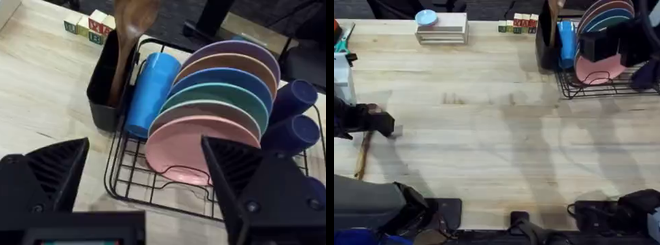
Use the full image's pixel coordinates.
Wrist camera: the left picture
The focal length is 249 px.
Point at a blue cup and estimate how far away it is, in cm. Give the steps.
Pixel: (149, 92)
Endpoints: (132, 134), (166, 54)
Apparent span = sqrt((166 - 132)**2 + (134 - 54)**2) = 87 px
Actual span ~ 16.3 cm
Distance = focal length * actual span / apparent span = 249 * 16.3 / 87 = 46.7 cm
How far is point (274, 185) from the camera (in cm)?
13.1
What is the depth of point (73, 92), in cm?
50.4
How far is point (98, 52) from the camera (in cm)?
55.7
